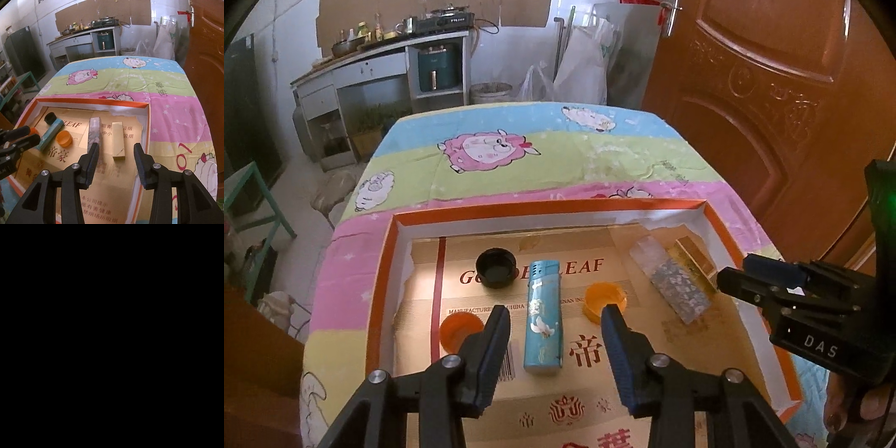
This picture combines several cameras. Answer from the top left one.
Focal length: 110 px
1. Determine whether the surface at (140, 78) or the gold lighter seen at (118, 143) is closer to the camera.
gold lighter seen at (118, 143)
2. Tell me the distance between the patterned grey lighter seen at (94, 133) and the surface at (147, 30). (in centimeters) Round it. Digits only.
189
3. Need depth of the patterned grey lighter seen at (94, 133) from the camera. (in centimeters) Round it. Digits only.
16
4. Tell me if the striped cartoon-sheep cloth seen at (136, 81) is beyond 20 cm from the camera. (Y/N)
Y
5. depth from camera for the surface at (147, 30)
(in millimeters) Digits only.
1305
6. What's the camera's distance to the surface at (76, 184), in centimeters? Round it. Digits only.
6
